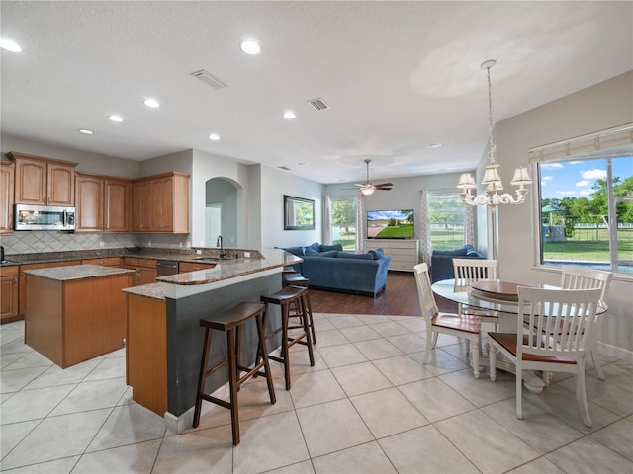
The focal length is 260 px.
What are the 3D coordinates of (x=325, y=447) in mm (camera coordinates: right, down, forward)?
(57, 1281, 1595)

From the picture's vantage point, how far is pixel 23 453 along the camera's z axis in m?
1.53

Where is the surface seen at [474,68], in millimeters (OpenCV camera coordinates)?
(1436, -1535, 2393)

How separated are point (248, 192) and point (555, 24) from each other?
5.39 m

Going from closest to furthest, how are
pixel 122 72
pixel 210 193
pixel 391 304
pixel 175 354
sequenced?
pixel 175 354 → pixel 122 72 → pixel 391 304 → pixel 210 193

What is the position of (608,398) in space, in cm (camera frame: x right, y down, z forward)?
(225, 125, 203)

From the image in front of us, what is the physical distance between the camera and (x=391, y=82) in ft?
8.57

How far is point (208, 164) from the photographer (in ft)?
16.8

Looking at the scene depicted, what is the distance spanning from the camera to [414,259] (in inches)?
296

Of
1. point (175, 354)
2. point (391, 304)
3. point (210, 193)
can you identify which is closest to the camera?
point (175, 354)

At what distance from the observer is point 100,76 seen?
246 cm

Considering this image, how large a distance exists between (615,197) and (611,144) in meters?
0.63

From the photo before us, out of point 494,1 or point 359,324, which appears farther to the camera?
point 359,324

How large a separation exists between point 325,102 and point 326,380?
291cm

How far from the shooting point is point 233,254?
4250 millimetres

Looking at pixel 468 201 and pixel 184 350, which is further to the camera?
pixel 468 201

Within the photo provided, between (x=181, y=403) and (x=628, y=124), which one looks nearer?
(x=181, y=403)

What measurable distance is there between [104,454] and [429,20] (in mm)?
3438

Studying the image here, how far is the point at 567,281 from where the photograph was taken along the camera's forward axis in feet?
9.14

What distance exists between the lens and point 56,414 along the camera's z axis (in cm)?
186

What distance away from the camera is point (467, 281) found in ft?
10.0

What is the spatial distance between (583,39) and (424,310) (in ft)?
8.28

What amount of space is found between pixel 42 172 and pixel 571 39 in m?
6.47
